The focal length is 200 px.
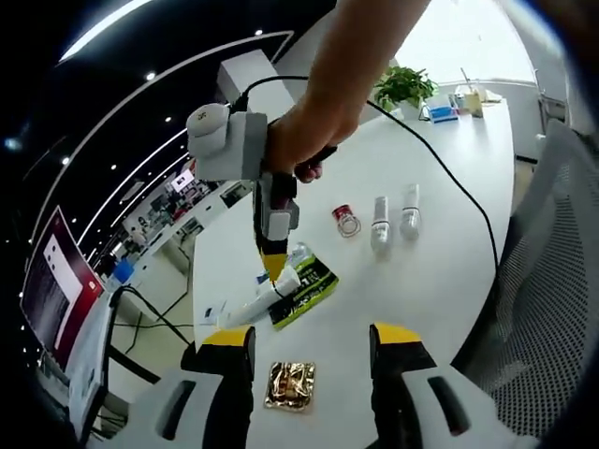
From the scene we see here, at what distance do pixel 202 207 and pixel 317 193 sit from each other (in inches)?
84.48

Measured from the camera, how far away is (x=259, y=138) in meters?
0.155

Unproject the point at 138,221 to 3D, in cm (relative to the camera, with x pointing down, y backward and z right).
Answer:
(-43.0, -401.4, -474.5)

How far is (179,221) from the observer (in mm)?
2621

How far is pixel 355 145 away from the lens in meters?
0.859

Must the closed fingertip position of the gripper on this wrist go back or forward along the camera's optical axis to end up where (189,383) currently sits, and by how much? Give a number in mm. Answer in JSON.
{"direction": "back", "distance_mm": 76}

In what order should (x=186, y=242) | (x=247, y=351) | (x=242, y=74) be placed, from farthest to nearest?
(x=186, y=242) → (x=242, y=74) → (x=247, y=351)

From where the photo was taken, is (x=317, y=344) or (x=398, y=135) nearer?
(x=317, y=344)

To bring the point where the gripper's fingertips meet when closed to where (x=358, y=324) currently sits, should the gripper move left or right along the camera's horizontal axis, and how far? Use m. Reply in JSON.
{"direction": "right", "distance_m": 0.059}

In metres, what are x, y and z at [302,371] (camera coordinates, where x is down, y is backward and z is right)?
(0.145, -0.177, -0.006)

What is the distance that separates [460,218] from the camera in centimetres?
23.2

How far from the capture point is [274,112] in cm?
239.8

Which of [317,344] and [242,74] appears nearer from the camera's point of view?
[317,344]

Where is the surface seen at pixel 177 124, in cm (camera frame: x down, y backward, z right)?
(-264.0, -335.0, -309.6)

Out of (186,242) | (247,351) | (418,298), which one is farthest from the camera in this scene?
(186,242)

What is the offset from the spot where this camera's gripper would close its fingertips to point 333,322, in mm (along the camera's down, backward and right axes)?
(51, -93, 32)

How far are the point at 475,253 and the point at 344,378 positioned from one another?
20.9 cm

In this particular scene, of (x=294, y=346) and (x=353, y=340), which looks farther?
(x=294, y=346)

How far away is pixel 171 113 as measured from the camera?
110.00 inches

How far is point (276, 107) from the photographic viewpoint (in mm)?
2381

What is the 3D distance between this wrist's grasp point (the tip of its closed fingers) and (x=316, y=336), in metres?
0.109

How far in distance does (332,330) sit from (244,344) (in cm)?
14.8

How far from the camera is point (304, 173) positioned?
0.233 m

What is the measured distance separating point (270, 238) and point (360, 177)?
0.409m

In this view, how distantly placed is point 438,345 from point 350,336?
96mm

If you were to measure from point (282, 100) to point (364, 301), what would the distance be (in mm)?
3028

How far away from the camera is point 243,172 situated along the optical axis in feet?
0.524
